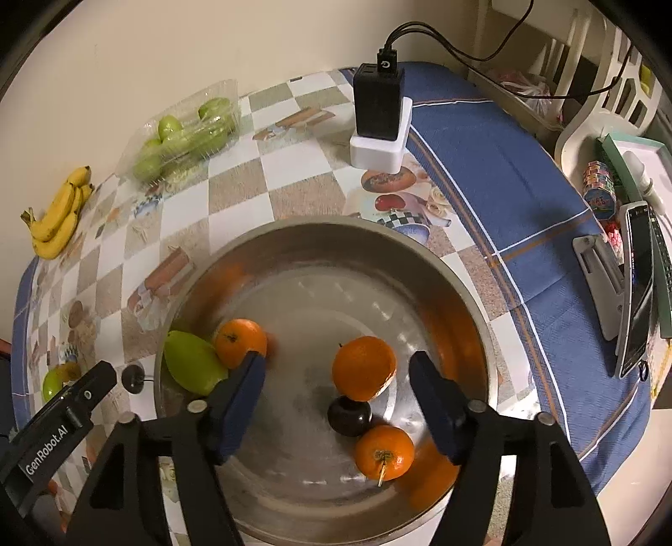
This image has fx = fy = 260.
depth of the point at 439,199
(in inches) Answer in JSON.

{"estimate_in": 8.2}

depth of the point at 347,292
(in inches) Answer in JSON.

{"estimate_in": 7.4}

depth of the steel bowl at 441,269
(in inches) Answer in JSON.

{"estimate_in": 6.1}

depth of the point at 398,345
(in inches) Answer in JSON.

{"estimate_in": 6.8}

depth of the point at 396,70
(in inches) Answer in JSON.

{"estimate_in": 5.6}

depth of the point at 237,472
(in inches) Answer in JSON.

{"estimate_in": 5.8}

